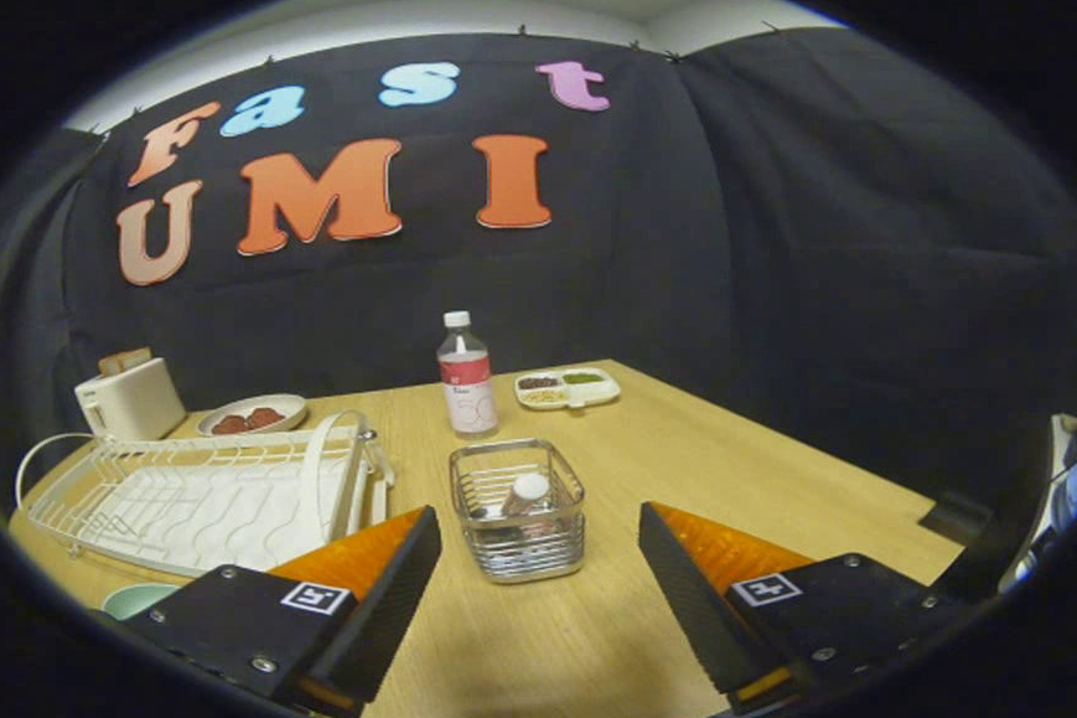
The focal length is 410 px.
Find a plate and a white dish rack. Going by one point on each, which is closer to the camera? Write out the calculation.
Plate: at (586, 393), depth ≈ 60.9 cm
White dish rack: at (211, 502), depth ≈ 31.5 cm
Compare the depths: 31.5 < 60.9
Closer: white dish rack
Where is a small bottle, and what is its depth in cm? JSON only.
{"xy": [465, 354], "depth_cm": 46.7}
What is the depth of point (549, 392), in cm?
62.9
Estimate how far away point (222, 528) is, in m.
0.272
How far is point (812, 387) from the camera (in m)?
0.714
